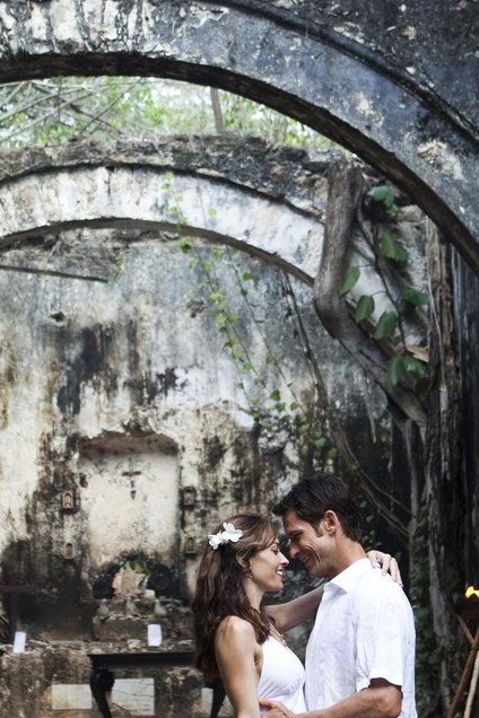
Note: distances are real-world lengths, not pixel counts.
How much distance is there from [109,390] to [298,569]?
2.76 metres

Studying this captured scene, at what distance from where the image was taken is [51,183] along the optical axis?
10.8 m

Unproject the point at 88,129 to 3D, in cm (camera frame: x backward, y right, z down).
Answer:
(-1189, -116, -177)

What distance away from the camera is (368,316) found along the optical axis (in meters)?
10.0

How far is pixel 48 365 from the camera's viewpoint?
1549cm

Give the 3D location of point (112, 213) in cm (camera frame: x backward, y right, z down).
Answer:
(-1097, -91, -103)

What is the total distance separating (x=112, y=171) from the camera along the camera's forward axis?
35.8 ft

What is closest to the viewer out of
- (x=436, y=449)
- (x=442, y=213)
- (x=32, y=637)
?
(x=442, y=213)

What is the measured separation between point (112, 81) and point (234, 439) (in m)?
4.31

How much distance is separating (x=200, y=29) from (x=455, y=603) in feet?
12.6

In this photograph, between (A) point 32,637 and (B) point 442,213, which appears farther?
(A) point 32,637

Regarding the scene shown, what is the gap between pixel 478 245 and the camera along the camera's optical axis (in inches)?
295

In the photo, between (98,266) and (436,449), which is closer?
(436,449)

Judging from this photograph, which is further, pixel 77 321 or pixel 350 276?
pixel 77 321

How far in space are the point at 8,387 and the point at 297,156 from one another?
18.1 ft

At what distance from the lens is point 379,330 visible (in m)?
9.89

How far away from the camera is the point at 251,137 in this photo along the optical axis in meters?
11.0

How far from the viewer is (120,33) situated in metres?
7.65

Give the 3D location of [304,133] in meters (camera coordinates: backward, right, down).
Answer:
(-17.26, 0.72, -2.50)

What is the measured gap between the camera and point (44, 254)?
15.5 m

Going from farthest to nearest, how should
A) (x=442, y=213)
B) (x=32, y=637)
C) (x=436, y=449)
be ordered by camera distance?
(x=32, y=637), (x=436, y=449), (x=442, y=213)

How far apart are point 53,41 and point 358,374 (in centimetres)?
761

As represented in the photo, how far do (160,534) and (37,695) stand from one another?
2698mm
